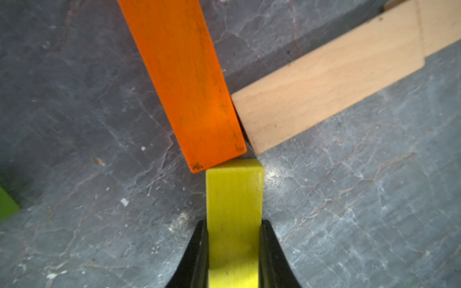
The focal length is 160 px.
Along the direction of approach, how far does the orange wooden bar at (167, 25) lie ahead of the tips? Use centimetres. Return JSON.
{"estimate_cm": 1.2}
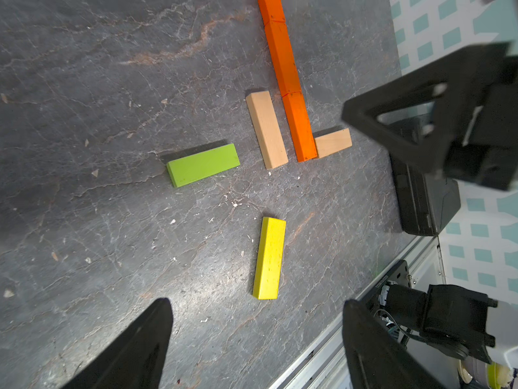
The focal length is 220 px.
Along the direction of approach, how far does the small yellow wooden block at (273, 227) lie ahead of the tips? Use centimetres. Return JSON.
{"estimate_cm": 15.5}
